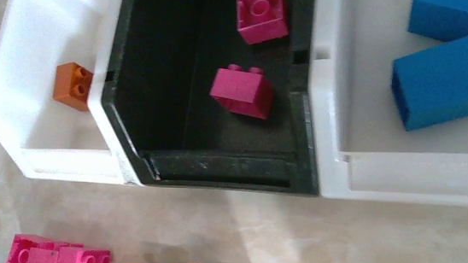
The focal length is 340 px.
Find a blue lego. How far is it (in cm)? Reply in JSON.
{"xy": [444, 82], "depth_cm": 16.6}
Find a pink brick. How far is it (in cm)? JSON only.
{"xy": [262, 20], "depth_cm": 23.3}
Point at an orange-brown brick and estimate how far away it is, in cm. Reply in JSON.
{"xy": [73, 82], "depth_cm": 28.1}
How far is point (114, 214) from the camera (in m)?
0.27
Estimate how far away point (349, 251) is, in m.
0.20
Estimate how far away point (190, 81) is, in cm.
26.5
